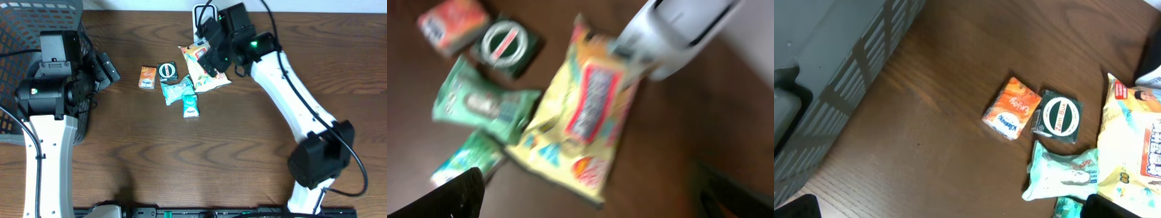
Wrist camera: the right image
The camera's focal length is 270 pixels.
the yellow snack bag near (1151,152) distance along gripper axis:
24.4 cm
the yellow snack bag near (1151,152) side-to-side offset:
right by 28.4 cm
